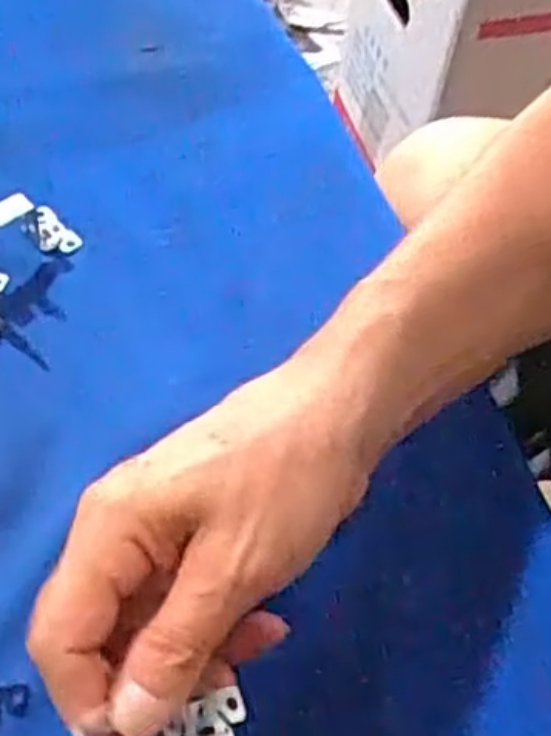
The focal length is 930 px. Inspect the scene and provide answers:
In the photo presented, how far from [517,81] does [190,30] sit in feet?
2.01

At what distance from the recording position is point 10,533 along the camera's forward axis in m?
0.36

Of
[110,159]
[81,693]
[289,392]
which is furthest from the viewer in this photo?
[110,159]

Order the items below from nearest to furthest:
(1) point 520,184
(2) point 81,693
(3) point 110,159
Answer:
1. (2) point 81,693
2. (1) point 520,184
3. (3) point 110,159

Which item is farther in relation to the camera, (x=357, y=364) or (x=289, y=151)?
(x=289, y=151)

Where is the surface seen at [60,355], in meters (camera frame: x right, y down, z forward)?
(-0.098, -0.005, 0.409)

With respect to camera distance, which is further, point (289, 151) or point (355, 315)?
point (289, 151)

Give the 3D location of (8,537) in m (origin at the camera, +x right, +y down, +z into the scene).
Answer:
(-0.106, 0.068, 0.355)

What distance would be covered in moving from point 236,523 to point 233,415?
3.6 cm

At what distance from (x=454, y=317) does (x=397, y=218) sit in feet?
0.47

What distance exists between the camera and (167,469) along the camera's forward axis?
28.3 cm

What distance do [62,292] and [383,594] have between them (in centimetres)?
22.0

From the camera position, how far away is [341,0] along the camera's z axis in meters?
1.67

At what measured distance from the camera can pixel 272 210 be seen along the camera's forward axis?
1.561 ft

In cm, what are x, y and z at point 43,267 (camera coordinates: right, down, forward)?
(-11.0, -4.7, 42.9)

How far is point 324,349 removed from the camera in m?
0.32

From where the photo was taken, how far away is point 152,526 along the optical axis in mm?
278

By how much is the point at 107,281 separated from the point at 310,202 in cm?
11.4

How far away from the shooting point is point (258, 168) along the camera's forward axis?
0.49 m

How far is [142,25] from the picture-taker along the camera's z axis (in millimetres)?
532

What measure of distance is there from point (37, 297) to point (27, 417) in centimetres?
6.4

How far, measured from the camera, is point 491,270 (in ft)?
1.16

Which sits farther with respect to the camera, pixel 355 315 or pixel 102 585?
pixel 355 315
